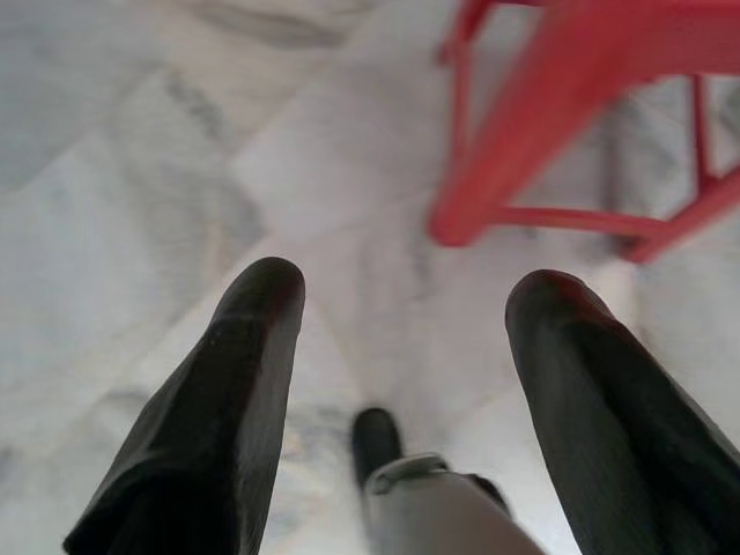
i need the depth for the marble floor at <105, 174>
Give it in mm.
779

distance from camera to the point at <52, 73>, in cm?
82.6

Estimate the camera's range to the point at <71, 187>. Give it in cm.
78.2

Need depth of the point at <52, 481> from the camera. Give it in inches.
25.4

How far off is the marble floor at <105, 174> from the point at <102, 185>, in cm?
2.1

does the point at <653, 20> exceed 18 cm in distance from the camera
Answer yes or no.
yes

